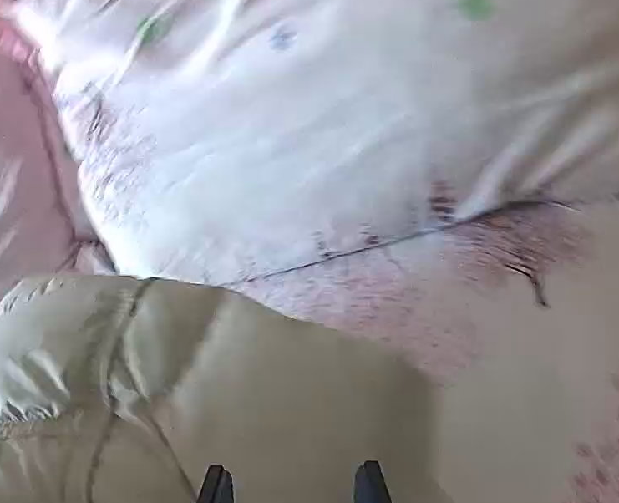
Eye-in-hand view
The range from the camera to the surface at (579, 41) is 12.4 inches.
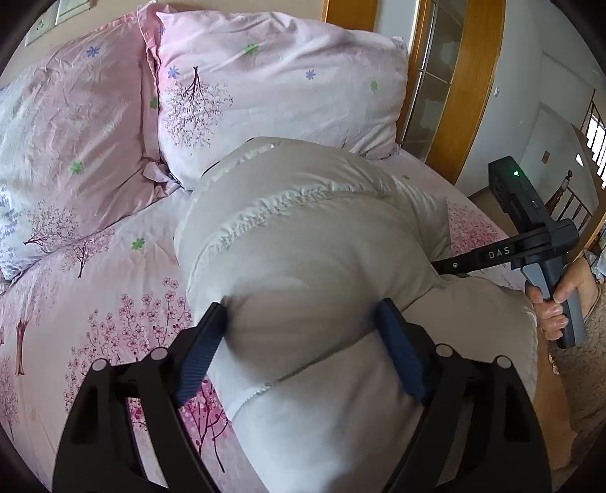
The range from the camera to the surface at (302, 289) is 4.1 inches.
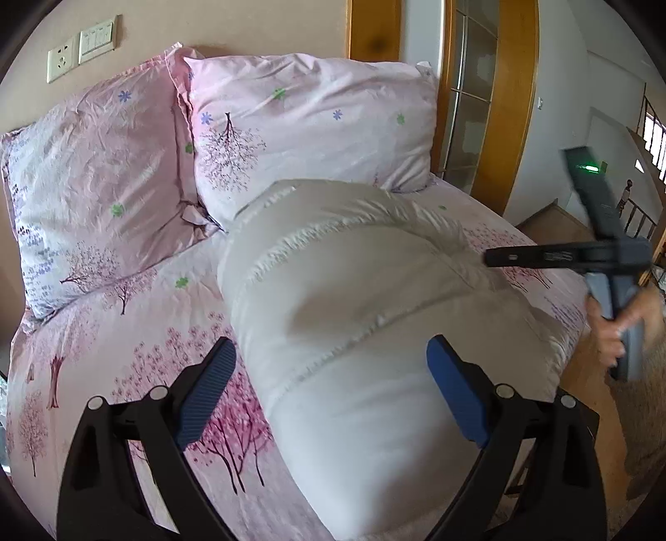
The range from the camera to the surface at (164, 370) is 9.4 inches.
